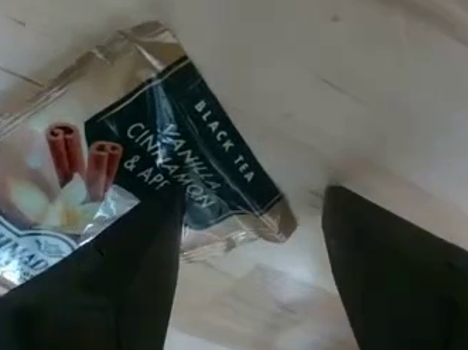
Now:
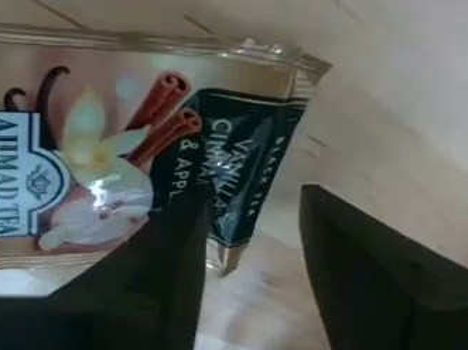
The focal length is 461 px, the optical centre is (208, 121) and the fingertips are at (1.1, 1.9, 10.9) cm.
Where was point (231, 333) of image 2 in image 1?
[253, 348]
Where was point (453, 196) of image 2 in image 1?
[467, 244]
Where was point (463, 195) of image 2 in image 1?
out of view
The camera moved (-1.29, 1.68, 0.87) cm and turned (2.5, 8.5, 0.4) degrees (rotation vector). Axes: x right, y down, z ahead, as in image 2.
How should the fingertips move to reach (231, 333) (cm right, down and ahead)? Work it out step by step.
In image 1: (253, 348)
Lens distortion: small
Without the rotation = (253, 348) rotated by (-2.5, -8.5, -0.4) degrees = (186, 373)
Parallax in x = 186 - 231 = -45 px
Pixels from centre = 186 - 208 = -22 px
Depth = (focal length * move right - pixels from centre * move ahead) / parallax = (461 * (-1.29) - (-22) * 0.87) / (-45) = (-594.69 - (-19.14)) / (-45) = -575.55 / (-45) = 12.8 cm
Right of the camera = (x - centre x) * depth / focal length = (231 - 208) * 12.8 / 461 = 0.6 cm
Down from the camera = (y - centre y) * depth / focal length = (333 - 121) * 12.8 / 461 = 5.9 cm
Offset = (right, down, depth) - fingertips = (0.6, 5.9, 12.8) - (1.1, 1.9, 10.9) = (-0.5, 4.0, 1.9) cm
Between the fingers? no
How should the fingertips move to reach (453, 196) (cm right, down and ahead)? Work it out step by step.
In image 1: (467, 244)
Lens distortion: small
Without the rotation = (467, 244) rotated by (-2.5, -8.5, -0.4) degrees = (387, 255)
Parallax in x = 387 - 453 = -66 px
Pixels from centre = 387 - 208 = 179 px
Depth = (focal length * move right - pixels from centre * move ahead) / parallax = (461 * (-1.29) - 179 * 0.87) / (-66) = (-594.69 - 155.73) / (-66) = -750.42 / (-66) = 11.4 cm
Right of the camera = (x - centre x) * depth / focal length = (453 - 208) * 11.4 / 461 = 6.1 cm
Down from the camera = (y - centre y) * depth / focal length = (196 - 121) * 11.4 / 461 = 1.9 cm
Offset = (right, down, depth) - fingertips = (6.1, 1.9, 11.4) - (1.1, 1.9, 10.9) = (5.0, 0.0, 0.5) cm
Between the fingers? no
